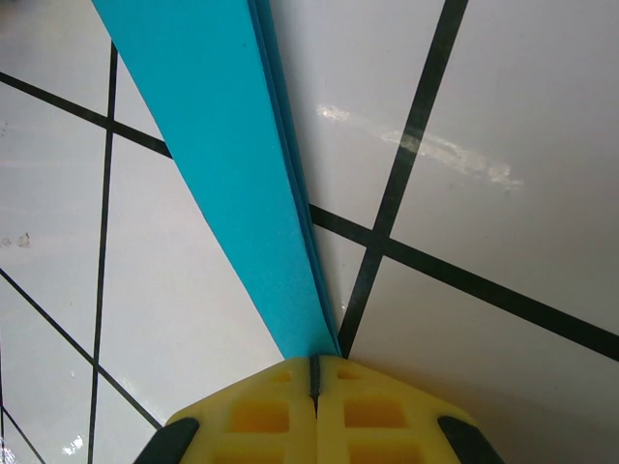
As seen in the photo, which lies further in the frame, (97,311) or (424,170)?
(97,311)

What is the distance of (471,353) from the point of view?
73mm

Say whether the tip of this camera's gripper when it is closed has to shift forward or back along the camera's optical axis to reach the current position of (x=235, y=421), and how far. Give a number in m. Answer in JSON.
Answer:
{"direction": "back", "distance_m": 0.025}

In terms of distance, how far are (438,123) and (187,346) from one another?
10.0 centimetres

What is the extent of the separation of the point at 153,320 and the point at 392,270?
3.55 inches

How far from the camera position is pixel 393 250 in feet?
0.256

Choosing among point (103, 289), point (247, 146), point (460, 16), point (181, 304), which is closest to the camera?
point (460, 16)

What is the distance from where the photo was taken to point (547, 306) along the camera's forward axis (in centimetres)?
6.4

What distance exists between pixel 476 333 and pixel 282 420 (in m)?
0.040

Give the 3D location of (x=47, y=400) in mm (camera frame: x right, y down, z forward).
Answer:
(-136, 86, 197)

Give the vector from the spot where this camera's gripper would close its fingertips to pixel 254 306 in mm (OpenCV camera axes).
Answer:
(-17, -15, 10)

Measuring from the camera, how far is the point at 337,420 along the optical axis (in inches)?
2.46

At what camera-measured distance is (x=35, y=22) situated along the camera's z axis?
0.452ft

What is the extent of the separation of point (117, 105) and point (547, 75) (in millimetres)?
116

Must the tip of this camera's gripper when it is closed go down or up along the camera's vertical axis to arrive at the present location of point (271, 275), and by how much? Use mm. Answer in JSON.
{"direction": "up", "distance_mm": 25}

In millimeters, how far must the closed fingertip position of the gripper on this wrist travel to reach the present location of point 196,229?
53

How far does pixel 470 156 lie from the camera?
0.219 ft

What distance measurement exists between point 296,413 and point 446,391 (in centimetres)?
3.2

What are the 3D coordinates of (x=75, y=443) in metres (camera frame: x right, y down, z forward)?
(-0.115, 0.102, 0.187)

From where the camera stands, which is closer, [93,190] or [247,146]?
[247,146]

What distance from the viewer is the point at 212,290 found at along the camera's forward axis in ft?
0.363

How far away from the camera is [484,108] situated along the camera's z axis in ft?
0.211

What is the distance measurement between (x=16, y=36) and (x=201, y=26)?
0.378ft

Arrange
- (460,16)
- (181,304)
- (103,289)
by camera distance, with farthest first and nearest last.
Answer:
(103,289), (181,304), (460,16)

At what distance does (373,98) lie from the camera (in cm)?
7.4

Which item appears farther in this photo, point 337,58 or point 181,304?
point 181,304

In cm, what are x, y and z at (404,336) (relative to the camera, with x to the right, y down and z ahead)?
(2.0, 2.1, 8.0)
